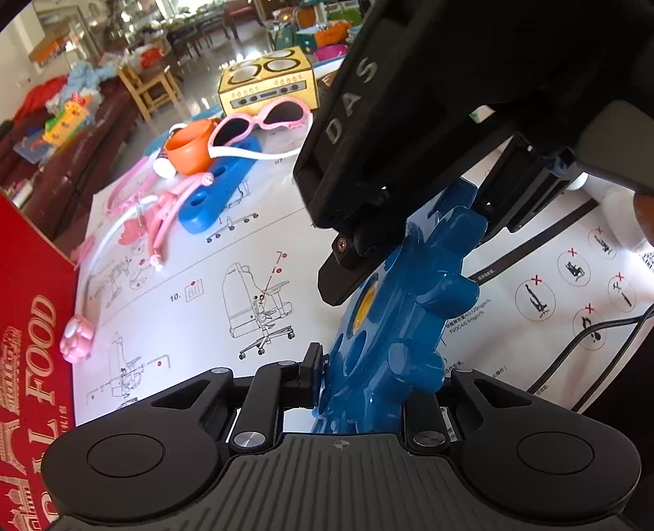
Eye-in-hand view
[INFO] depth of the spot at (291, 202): 25.8 cm
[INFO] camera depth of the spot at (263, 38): 282.0 cm
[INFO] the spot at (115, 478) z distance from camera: 3.8 cm
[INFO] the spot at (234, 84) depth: 26.4 cm
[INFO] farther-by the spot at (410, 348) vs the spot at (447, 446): 2.1 cm
